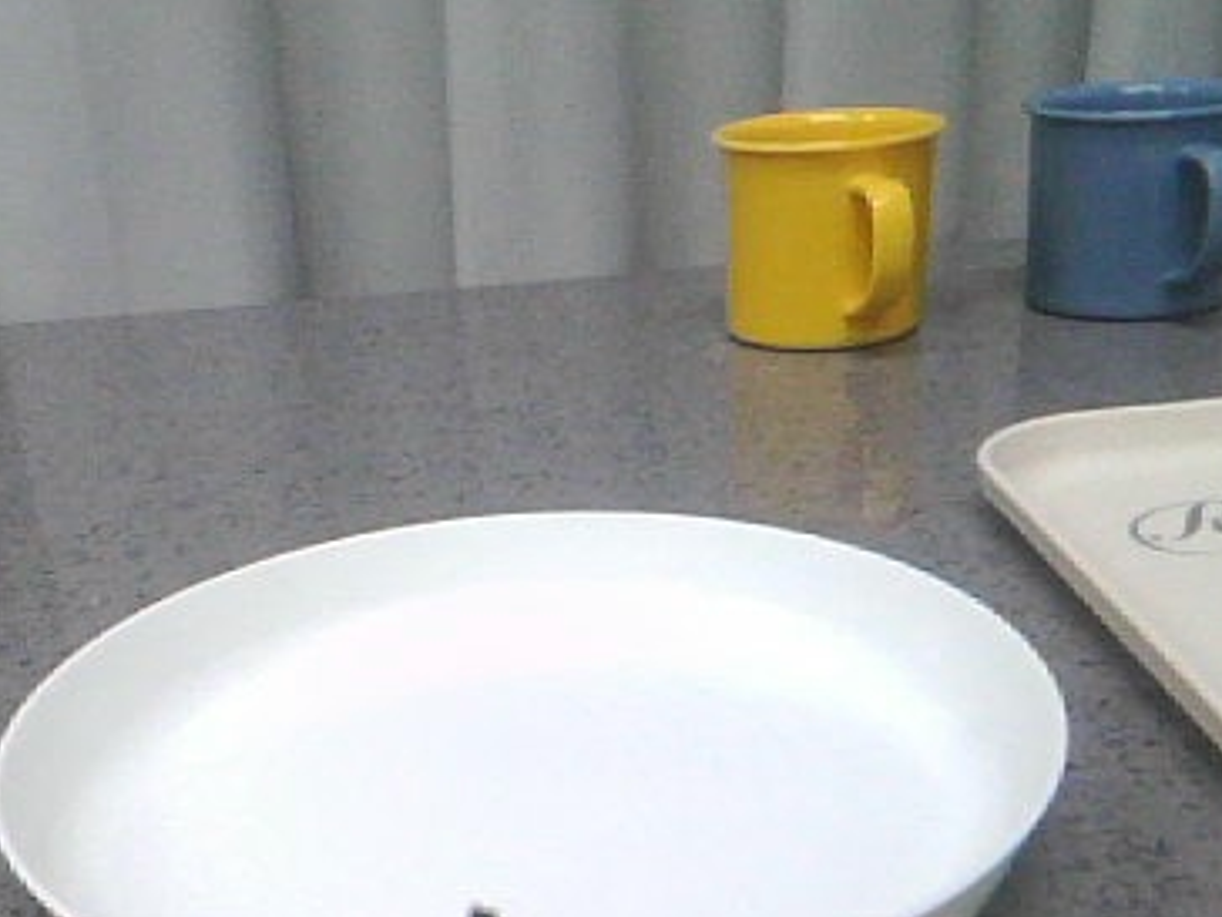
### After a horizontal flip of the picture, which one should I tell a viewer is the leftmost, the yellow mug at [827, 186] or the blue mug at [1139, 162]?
the blue mug

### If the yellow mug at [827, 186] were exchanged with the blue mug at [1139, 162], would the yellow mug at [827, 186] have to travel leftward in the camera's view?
no

